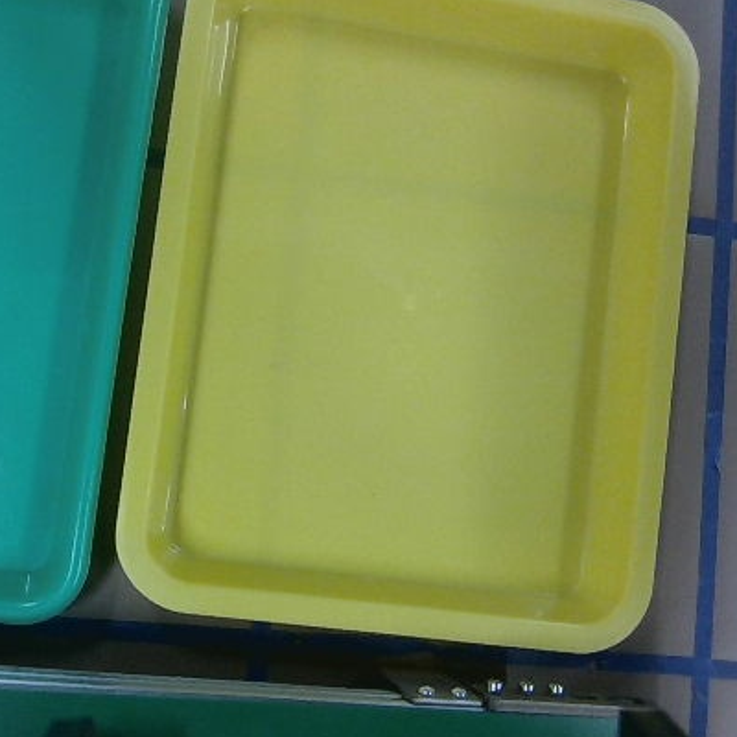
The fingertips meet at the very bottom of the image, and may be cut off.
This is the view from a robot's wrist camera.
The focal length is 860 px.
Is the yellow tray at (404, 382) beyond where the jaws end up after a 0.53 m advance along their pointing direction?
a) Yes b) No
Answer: b
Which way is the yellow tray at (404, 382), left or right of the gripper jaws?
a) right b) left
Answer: a
